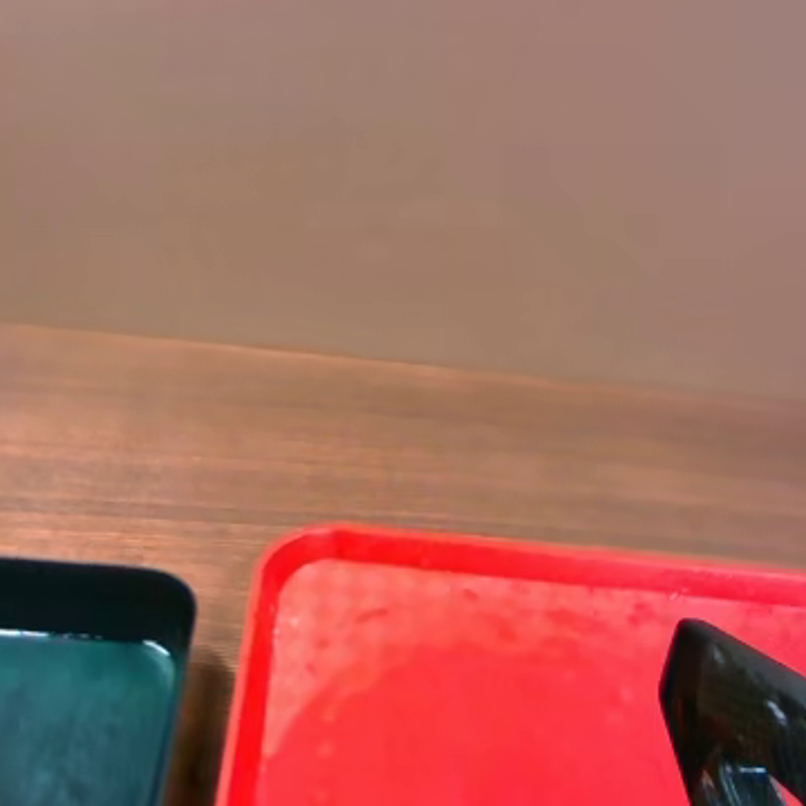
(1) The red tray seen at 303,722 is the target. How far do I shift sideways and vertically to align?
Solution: 0.0cm to the right and 18.1cm down in the tool frame.
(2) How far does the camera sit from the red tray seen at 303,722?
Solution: The red tray seen at 303,722 sits about 30.4cm away.
